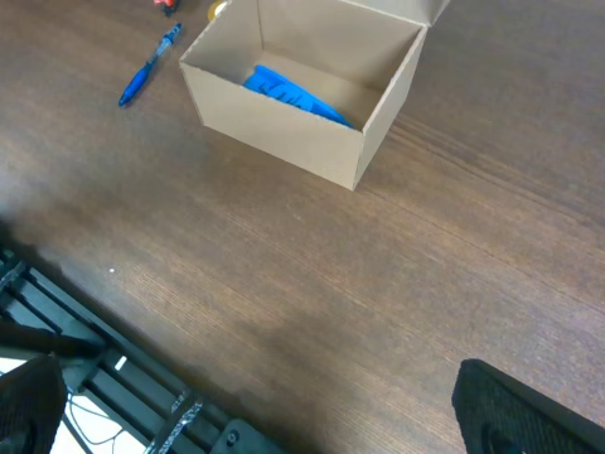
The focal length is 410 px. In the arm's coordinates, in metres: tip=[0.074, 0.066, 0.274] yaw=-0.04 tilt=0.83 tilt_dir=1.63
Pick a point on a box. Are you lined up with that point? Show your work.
Box: at (342, 44)
Where the gripper would land, going straight down: (296, 392)
Error right in the picture: about 0.060 m
Error up in the picture: about 0.352 m
Picture right, in the arm's axes = (cos(yaw), sin(yaw)) = (cos(-0.04), sin(-0.04)) = (0.999, -0.040)
Picture up, in the arm's axes = (-sin(yaw), cos(yaw)) = (0.040, 0.999)
Move = error right * picture right + error up * picture up = 0.060 * (0.999, -0.040) + 0.352 * (0.040, 0.999) = (0.074, 0.349) m
New position = tip + move = (0.074, 0.066) + (0.074, 0.349) = (0.148, 0.415) m
Distance to move = sqrt(0.074^2 + 0.349^2) = 0.357 m
Lined up (within 0.02 m)? 0.357 >= 0.02, so no
